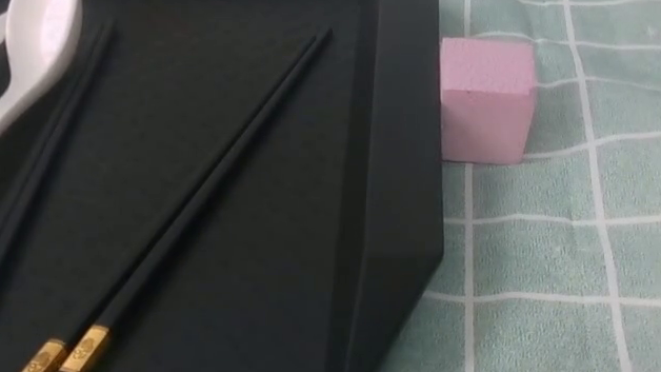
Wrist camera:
> Depth check: which is nearer the camera, the tray at [295, 254] or the surface at [437, 1]?
Of the surface at [437, 1] and the tray at [295, 254], the one nearer the lens is the tray at [295, 254].
> Depth check: which is nearer the camera, the surface at [378, 322] or the surface at [388, 46]?
Of the surface at [388, 46] and the surface at [378, 322], the one nearer the lens is the surface at [378, 322].
> Depth check: which is nearer the camera, the surface at [514, 167] or the surface at [4, 361]?
Of the surface at [4, 361] and the surface at [514, 167], the one nearer the lens is the surface at [4, 361].
> Depth check: which is nearer the camera, the surface at [288, 346] or the surface at [34, 162]?
Of the surface at [34, 162] and the surface at [288, 346], the one nearer the lens is the surface at [288, 346].
> If you measured straight from the surface at [4, 361] to the tray at [295, 254] with a ruler, what would you get?
The real-world distance between the surface at [4, 361] and the tray at [295, 254] is approximately 107 millimetres.
